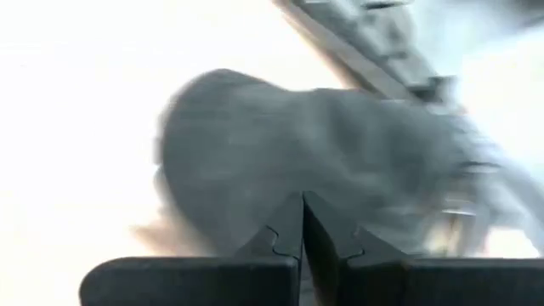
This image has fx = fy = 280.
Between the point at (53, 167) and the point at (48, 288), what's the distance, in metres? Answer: Looks like 0.084 m.
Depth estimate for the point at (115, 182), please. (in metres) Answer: The point at (115, 182) sits about 0.209 m away.
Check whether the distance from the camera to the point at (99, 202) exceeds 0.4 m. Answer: No.
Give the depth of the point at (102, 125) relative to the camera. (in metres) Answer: Its depth is about 0.215 m.
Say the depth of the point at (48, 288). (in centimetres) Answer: Around 18.5 cm.
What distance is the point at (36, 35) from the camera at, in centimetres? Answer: I'd estimate 21.4 cm.
